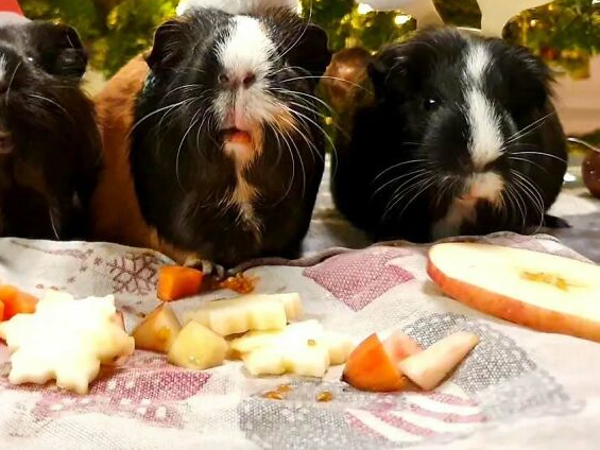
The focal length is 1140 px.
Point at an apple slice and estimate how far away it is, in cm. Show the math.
Position in the image: (247, 313)
Edges: (184, 319), (301, 307)
Size in pixels = sqrt((301 - 184)^2 + (319 - 307)^2) = 118 px
Actual size: about 5.3 cm
Distance = focal length * actual size / size in pixels = 1140 * 5.3 / 118 = 51.2 cm
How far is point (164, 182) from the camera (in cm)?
56.9
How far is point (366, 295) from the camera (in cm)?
53.3
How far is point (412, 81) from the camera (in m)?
0.608
